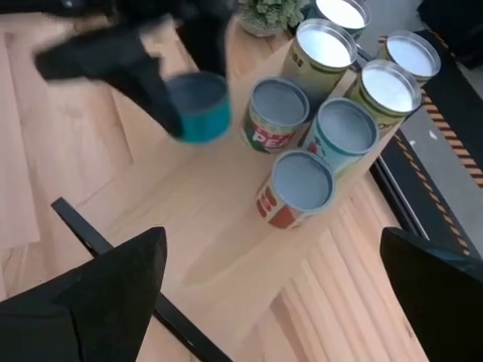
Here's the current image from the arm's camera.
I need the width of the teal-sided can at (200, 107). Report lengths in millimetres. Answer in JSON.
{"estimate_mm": 44}
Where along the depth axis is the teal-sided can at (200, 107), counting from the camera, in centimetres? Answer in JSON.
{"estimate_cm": 26.6}
